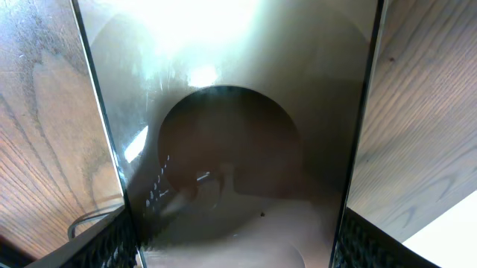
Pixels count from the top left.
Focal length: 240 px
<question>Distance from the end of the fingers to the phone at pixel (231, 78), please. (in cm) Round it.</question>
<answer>About 5 centimetres.</answer>
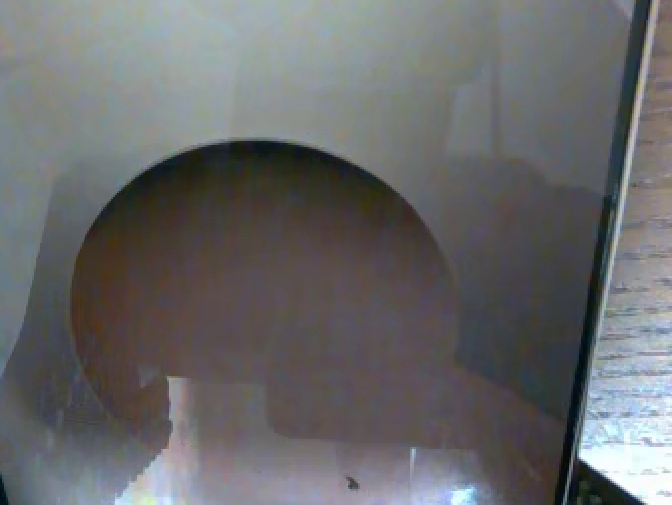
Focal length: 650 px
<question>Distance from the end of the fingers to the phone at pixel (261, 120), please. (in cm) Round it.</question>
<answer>About 6 centimetres.</answer>
